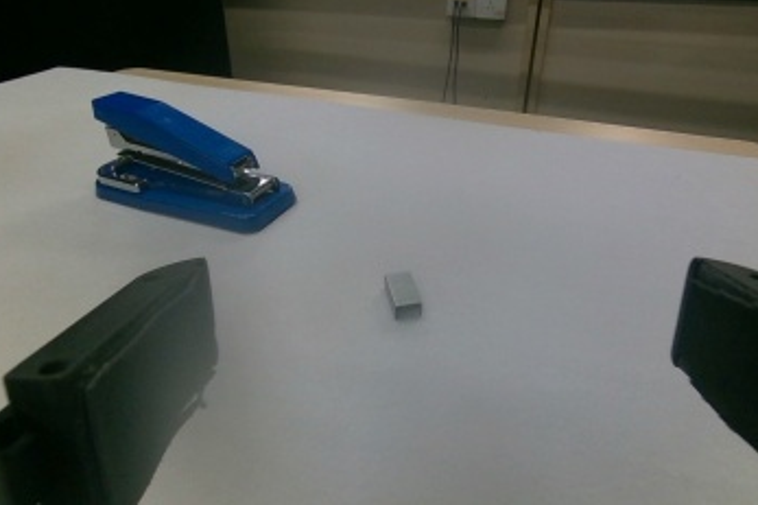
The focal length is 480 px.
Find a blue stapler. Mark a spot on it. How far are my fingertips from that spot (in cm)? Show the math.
Where the fingertips would meet: pixel (436, 278), depth ≈ 11.2 cm
Blue stapler: pixel (182, 173), depth ≈ 29.1 cm
Forward = object depth - fingertip depth = 29.1 - 11.2 = 17.9 cm
Right of the fingertips ≈ -14.2 cm
Down from the fingertips ≈ -5.1 cm
Total distance = √(forward² + right² + down²) = √(17.9² + (-14.2)² + (-5.1)²) = 23.4 cm
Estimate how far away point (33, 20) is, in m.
0.834
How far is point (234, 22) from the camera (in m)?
1.628
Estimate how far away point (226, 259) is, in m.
0.254
